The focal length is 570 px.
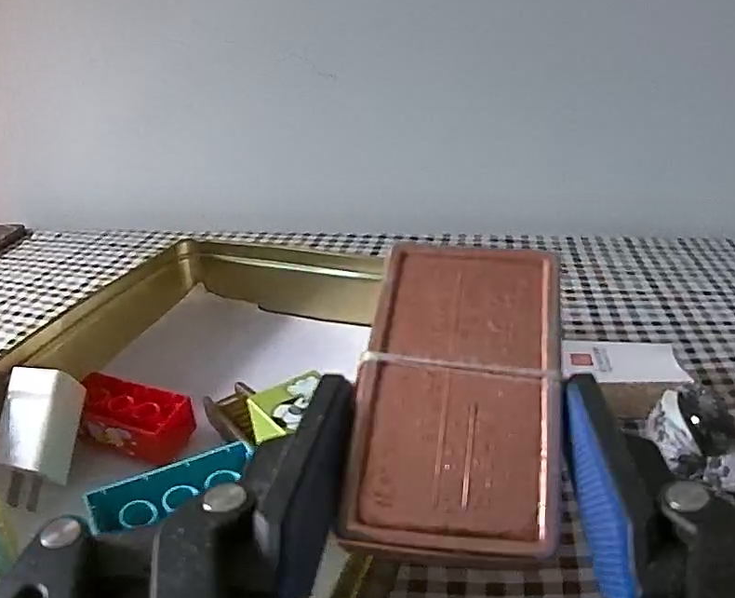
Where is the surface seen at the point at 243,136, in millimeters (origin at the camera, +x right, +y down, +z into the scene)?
(-117, -145, 497)

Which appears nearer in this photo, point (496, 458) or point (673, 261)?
point (496, 458)

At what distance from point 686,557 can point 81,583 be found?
0.083 metres

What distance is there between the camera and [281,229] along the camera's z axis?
1.746 ft

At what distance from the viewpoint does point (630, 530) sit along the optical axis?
7.0cm

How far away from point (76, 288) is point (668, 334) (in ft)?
1.422

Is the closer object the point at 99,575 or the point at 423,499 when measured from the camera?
the point at 99,575

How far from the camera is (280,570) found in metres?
0.074

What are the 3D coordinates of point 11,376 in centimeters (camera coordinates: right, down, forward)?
(-16.2, 3.8, 22.0)

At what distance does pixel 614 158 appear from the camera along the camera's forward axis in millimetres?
459

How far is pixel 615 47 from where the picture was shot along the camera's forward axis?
41.5 cm

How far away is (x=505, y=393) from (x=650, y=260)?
385 mm

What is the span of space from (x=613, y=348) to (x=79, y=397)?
258 mm

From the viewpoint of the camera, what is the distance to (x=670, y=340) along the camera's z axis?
1.047 feet

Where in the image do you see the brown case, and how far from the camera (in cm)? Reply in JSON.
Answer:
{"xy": [460, 400], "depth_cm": 11.1}

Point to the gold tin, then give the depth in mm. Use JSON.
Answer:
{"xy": [139, 303], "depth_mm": 326}

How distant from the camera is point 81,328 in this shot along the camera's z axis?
28.2cm

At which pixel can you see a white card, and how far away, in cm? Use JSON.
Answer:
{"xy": [627, 363], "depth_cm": 25.7}

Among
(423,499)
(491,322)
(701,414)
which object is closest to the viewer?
(423,499)

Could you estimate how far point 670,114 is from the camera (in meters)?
0.432
